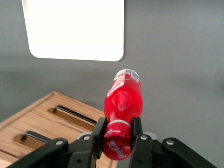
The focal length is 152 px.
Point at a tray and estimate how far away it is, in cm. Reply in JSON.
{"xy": [74, 19], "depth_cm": 55.3}
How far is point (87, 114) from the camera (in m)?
0.59
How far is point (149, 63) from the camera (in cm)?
57.1
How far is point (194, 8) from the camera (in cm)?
50.2
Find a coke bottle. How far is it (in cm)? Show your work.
Pixel: (123, 101)
Edges: (104, 113), (140, 115)
Size in pixels = sqrt((140 - 104)^2 + (115 - 113)^2) = 36 px
Physical size ≈ 3.9 cm
Distance = focal length * physical size / size in pixels = 152 * 3.9 / 36 = 16.5 cm
